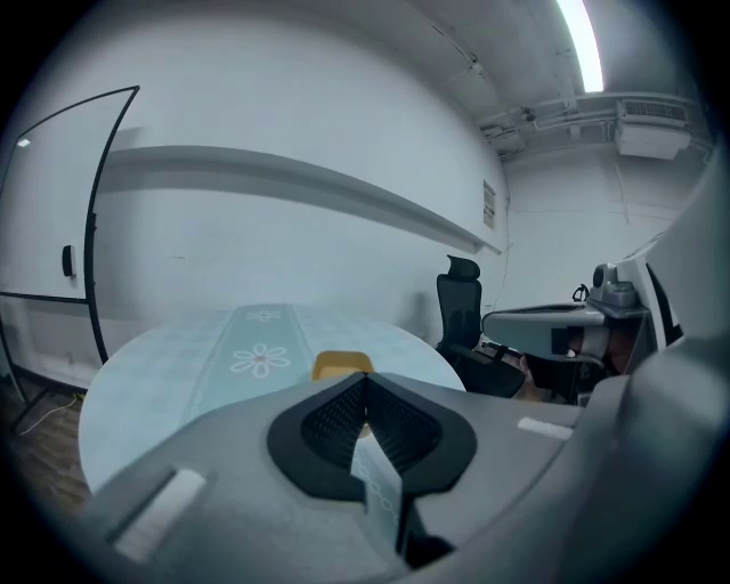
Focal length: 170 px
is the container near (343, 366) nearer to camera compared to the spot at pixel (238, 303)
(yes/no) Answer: yes
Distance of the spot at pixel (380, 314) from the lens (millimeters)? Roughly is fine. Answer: about 1309 mm
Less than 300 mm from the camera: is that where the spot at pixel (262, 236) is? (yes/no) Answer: no
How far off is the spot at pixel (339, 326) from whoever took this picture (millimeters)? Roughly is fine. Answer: about 705 mm
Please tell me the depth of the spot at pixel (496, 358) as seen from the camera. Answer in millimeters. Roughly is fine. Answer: about 1073 mm
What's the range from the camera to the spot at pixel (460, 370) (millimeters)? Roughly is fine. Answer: about 854 mm
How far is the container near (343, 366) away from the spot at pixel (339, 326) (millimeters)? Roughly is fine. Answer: about 339 mm
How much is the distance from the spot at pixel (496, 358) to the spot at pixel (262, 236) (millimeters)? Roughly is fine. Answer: about 1757 mm
